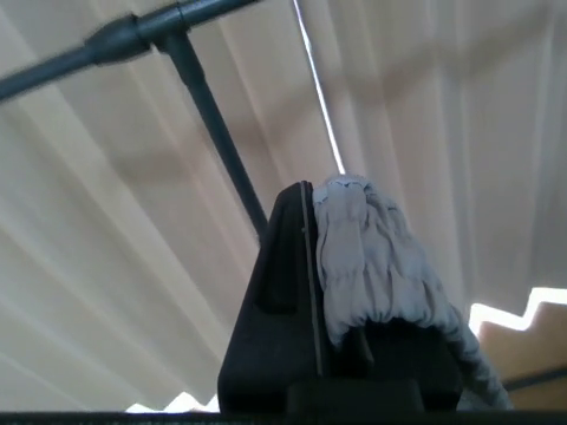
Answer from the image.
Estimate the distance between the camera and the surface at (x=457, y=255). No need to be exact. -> approx. 899 millimetres
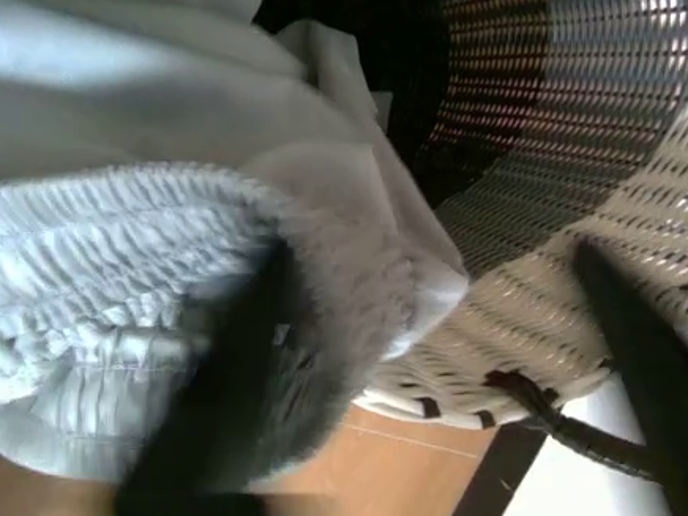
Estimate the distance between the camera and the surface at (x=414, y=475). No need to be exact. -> approx. 819 millimetres
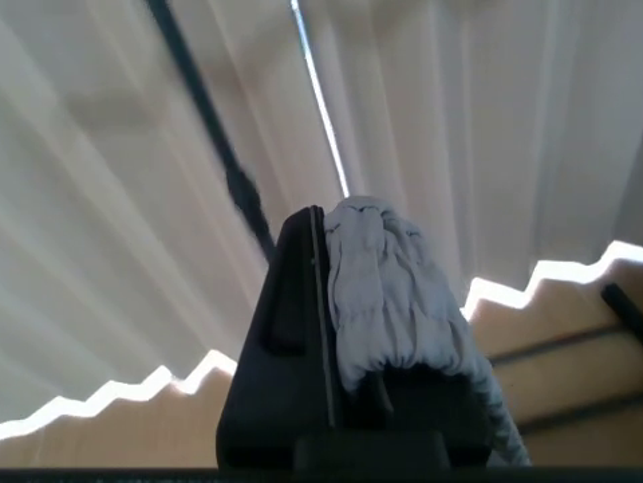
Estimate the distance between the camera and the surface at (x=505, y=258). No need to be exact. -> approx. 1100 millimetres
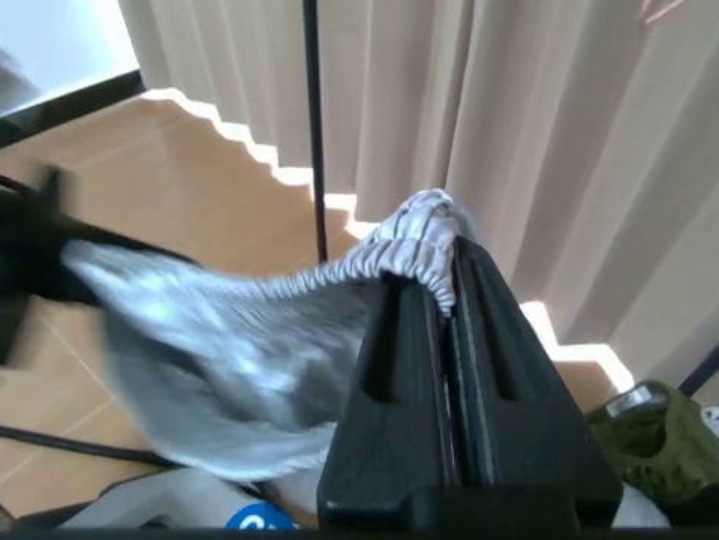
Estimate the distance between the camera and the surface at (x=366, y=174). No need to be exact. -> approx. 1190 millimetres
